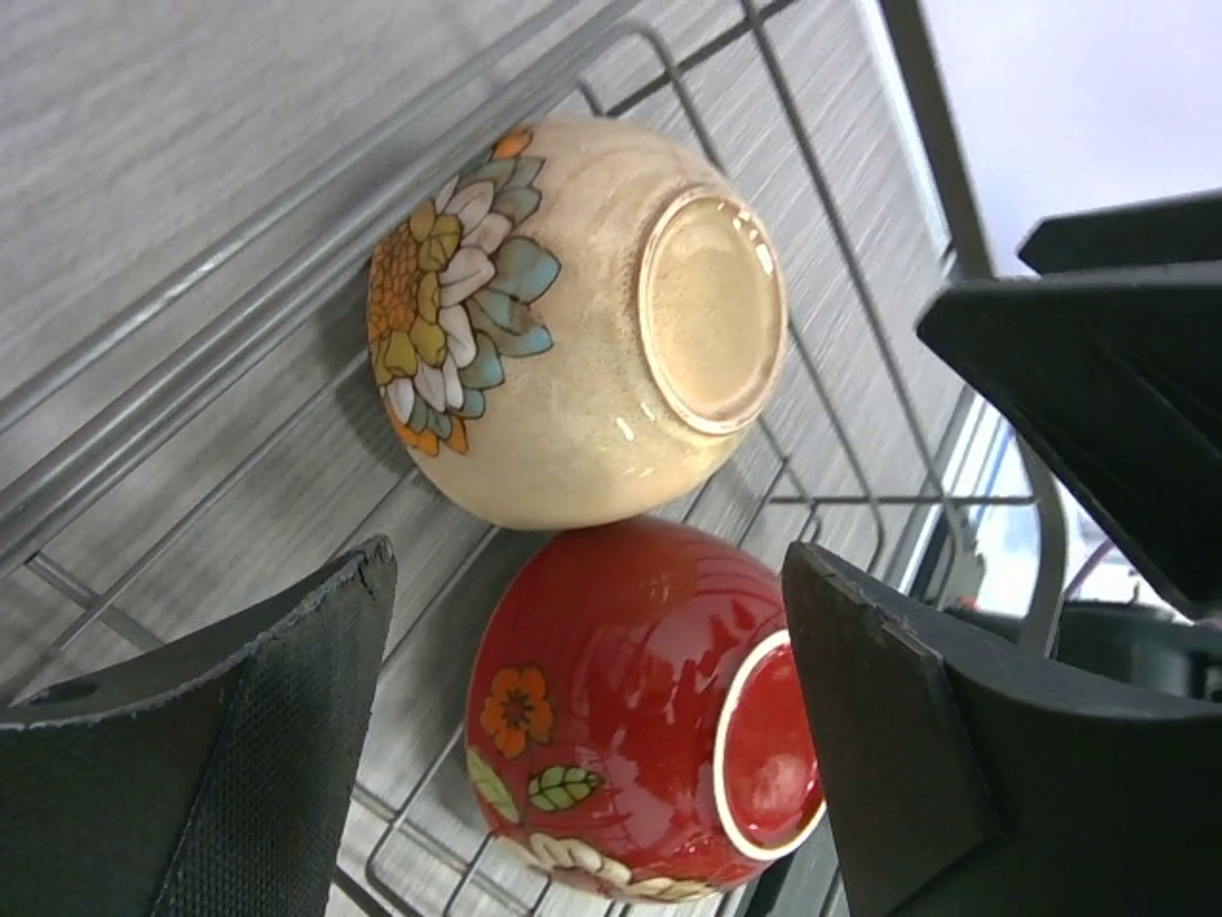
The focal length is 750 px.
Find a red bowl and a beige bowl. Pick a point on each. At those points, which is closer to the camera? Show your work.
Red bowl: pixel (640, 717), depth ≈ 17.9 cm
Beige bowl: pixel (575, 325), depth ≈ 15.3 cm
Depths: 15.3 < 17.9
Answer: beige bowl
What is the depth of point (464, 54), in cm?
22.6
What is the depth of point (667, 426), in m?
0.165
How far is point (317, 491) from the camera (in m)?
0.195
